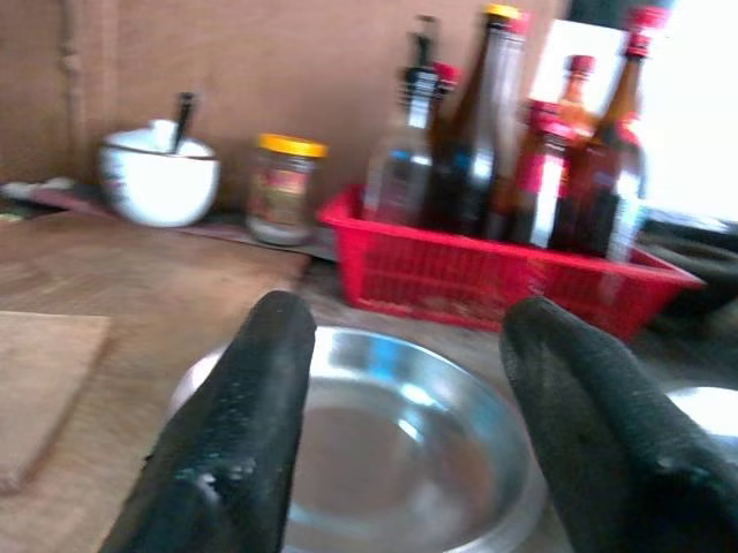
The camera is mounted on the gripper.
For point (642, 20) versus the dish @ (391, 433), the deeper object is point (642, 20).
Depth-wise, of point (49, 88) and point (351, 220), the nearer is point (351, 220).
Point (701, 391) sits 10.0 in from the camera.
